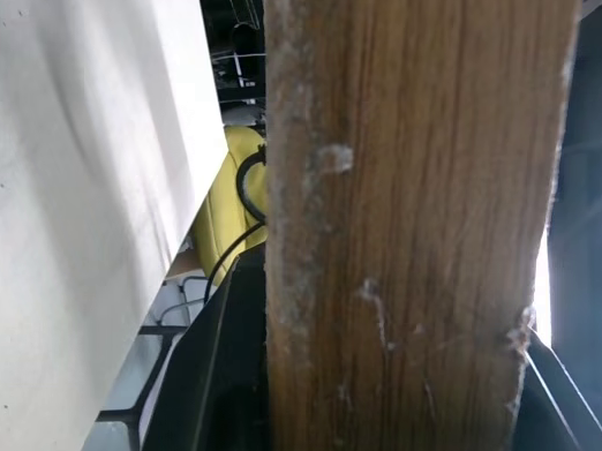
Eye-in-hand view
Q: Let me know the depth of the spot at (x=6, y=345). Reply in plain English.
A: It's roughly 196 millimetres from the lens.
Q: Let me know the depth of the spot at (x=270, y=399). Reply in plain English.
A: It's roughly 62 millimetres from the lens.
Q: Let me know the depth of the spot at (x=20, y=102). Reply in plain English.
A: It's roughly 221 millimetres from the lens.
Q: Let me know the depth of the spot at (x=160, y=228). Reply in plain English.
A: It's roughly 382 millimetres from the lens.
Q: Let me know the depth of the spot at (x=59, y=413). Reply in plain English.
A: It's roughly 224 millimetres from the lens.
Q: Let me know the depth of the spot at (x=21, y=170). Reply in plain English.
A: It's roughly 217 millimetres from the lens.
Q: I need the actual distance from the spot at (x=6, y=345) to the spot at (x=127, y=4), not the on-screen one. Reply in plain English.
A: Close to 272 millimetres.
